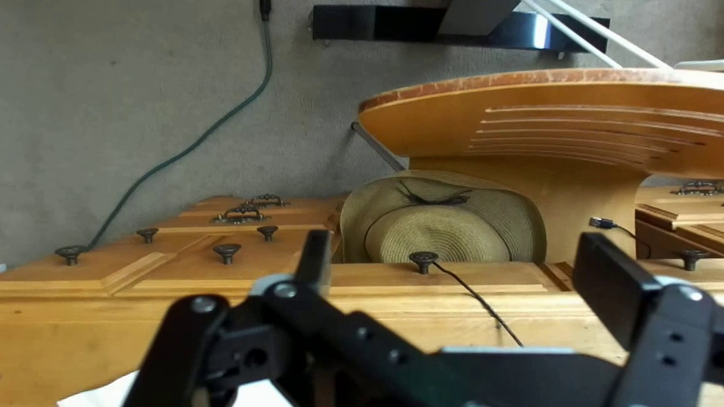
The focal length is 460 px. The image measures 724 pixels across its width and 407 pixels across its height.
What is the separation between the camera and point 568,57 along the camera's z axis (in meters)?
1.045

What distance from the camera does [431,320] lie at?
1.295 ft

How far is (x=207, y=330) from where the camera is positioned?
99 millimetres

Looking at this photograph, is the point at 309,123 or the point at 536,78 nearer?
the point at 536,78

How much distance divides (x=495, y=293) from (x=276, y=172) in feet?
2.674

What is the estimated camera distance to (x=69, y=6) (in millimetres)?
1111

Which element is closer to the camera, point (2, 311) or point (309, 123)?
point (2, 311)

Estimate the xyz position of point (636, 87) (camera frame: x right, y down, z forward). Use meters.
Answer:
(0.182, -0.077, 0.300)

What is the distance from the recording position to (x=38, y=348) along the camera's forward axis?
0.426m

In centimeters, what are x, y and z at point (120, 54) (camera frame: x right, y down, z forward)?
(-59.4, -36.6, 112.3)

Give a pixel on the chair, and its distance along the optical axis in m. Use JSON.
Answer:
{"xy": [523, 118], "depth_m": 0.397}

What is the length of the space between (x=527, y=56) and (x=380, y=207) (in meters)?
0.578

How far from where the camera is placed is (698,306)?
0.109 metres

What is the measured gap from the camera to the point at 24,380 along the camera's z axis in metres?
0.432

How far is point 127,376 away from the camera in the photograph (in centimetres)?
42.4

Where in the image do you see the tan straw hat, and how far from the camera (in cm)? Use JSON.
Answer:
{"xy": [439, 230], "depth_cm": 63.0}

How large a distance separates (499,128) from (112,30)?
1067 mm

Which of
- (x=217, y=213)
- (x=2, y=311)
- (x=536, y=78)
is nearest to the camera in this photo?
(x=536, y=78)

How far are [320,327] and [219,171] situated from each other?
1117mm
